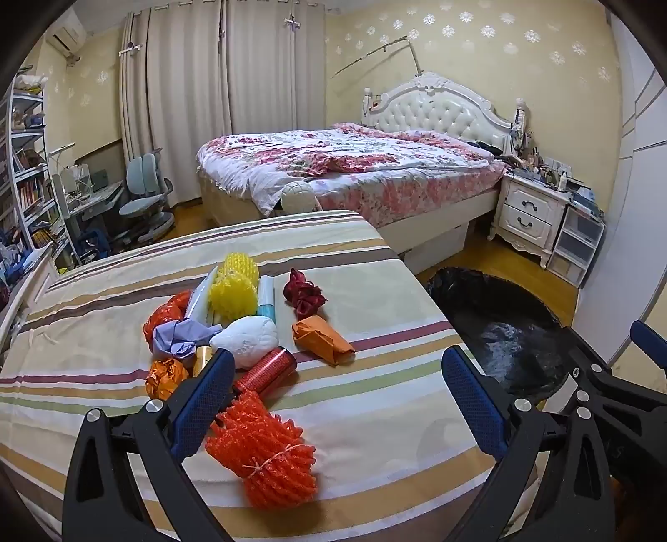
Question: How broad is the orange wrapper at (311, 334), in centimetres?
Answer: 2.7cm.

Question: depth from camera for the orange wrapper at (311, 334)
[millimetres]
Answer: 211mm.

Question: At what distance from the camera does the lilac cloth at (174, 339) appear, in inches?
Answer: 7.2in.

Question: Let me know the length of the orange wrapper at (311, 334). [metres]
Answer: 0.050m.

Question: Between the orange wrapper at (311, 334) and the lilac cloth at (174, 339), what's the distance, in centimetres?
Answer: 12.1cm.

